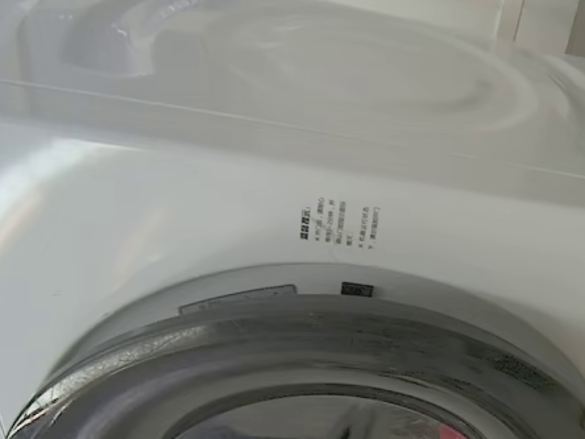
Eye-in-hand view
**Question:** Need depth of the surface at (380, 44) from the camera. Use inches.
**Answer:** approx. 26.6 in

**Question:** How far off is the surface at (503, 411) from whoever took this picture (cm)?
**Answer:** approx. 41.9 cm

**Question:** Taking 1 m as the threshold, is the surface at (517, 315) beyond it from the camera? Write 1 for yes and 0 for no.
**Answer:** 0

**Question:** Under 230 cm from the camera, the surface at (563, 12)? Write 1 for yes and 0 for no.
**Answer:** 1

